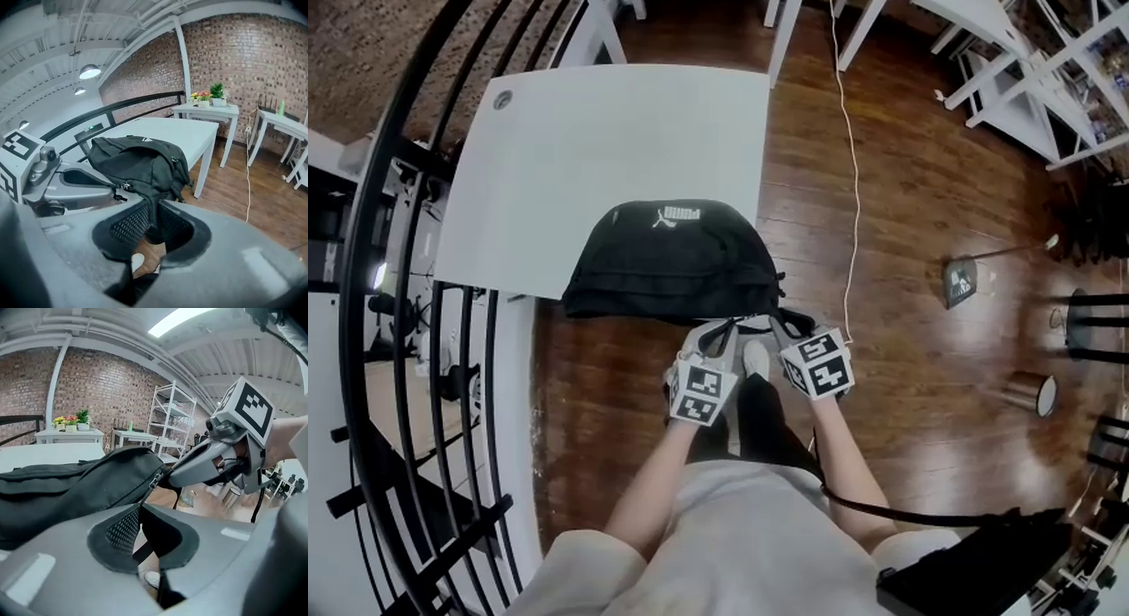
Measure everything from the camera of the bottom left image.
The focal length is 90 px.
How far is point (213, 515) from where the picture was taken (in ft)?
3.67

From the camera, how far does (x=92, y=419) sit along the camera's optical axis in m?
1.40

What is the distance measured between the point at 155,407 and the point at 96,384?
56.00 inches

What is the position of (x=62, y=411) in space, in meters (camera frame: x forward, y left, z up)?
(0.970, 1.570, 0.893)

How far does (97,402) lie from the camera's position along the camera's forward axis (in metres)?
1.31

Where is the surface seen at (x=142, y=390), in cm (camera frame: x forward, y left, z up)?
(174.8, 22.4, 164.7)

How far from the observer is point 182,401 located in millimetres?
2211

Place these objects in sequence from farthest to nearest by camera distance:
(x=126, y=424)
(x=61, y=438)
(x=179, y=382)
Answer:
(x=179, y=382) > (x=126, y=424) > (x=61, y=438)

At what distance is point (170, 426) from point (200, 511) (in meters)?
1.65

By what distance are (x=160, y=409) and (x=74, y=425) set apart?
1978 mm

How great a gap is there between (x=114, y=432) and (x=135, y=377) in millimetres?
1319

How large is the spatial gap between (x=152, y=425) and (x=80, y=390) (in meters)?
1.74

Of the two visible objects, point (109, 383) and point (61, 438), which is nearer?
point (61, 438)

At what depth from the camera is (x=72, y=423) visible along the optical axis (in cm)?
68.8

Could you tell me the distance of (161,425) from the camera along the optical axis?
192.2 cm

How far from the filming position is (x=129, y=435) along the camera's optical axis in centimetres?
144.0

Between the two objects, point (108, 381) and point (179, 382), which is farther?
point (179, 382)

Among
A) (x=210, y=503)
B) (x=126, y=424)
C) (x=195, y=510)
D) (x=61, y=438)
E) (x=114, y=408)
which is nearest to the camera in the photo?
(x=61, y=438)

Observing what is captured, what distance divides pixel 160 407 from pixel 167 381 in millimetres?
953

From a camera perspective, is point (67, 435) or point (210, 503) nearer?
point (67, 435)

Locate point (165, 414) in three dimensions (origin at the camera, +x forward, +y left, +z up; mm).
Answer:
(2412, -341, 1337)

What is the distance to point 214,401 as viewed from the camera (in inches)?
133.67

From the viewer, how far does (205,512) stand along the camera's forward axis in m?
1.16
